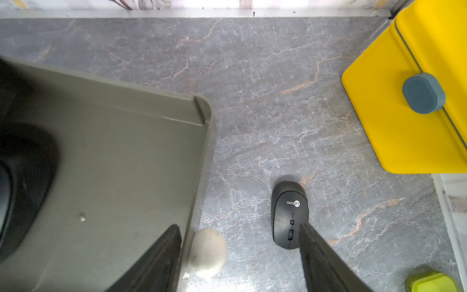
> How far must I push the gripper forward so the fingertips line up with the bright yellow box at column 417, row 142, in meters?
Approximately 0.157 m
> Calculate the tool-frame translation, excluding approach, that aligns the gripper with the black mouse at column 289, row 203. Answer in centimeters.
8.1 cm right; 10.8 cm down
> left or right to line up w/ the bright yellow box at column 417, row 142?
Right
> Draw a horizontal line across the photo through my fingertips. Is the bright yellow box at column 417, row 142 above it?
Yes
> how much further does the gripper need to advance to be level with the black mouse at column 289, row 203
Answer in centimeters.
Approximately 12.9 cm
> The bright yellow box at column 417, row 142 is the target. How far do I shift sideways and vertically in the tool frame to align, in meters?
0.266 m right; 0.022 m down
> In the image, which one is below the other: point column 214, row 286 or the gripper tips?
Point column 214, row 286
